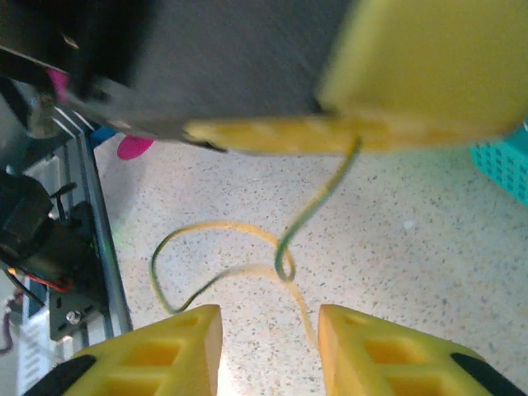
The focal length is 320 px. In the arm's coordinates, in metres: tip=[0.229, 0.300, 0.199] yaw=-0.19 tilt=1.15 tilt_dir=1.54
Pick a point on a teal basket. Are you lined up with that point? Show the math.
Teal basket: at (503, 161)
Spot straight below the gripper: below the image
Gap right in the image ≈ 0.141 m
Gap up in the image ≈ 0.140 m
Image right, in the arm's axes = (cos(yaw), sin(yaw)) = (cos(-0.19), sin(-0.19)) = (0.982, -0.189)
Image up, in the arm's axes = (-sin(yaw), cos(yaw)) = (0.189, 0.982)
Move = gap right × image right + gap up × image up = 0.141 × (0.982, -0.189) + 0.140 × (0.189, 0.982) = (0.165, 0.111) m
Goal = tip + move = (0.229, 0.300) + (0.165, 0.111) = (0.394, 0.411) m
Length of the move = √(0.165² + 0.111²) = 0.199 m
Lined up (within 0.02 m)? 0.199 ≥ 0.02, so no
